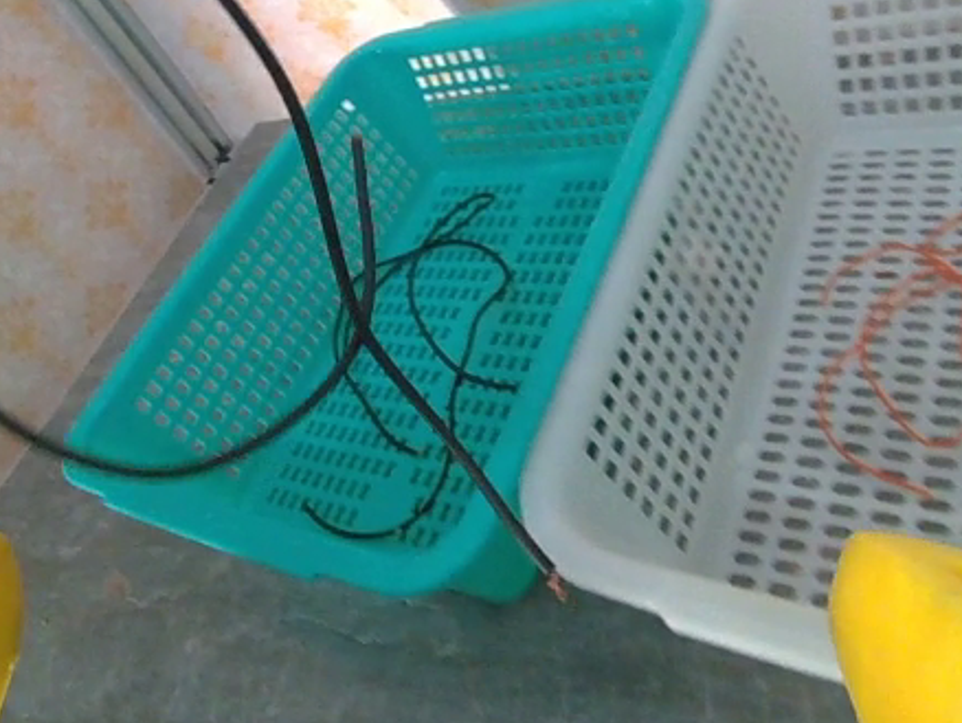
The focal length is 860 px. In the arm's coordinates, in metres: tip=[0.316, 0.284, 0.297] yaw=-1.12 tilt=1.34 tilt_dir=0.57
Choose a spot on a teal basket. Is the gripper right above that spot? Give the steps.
Teal basket: pixel (589, 27)
Spot straight below the gripper: below the picture
Offset right in the picture ≈ 0.023 m
Offset up in the picture ≈ 0.413 m
Picture right, in the arm's axes = (cos(yaw), sin(yaw)) = (cos(-1.12), sin(-1.12)) = (0.436, -0.900)
Picture up, in the arm's axes = (-sin(yaw), cos(yaw)) = (0.900, 0.436)
Move = offset right × picture right + offset up × picture up = 0.023 × (0.436, -0.900) + 0.413 × (0.900, 0.436) = (0.382, 0.159) m
New position = tip + move = (0.316, 0.284) + (0.382, 0.159) = (0.698, 0.443) m
Distance to move = √(0.382² + 0.159²) = 0.414 m
Lined up (within 0.02 m)? 0.414 ≥ 0.02, so no
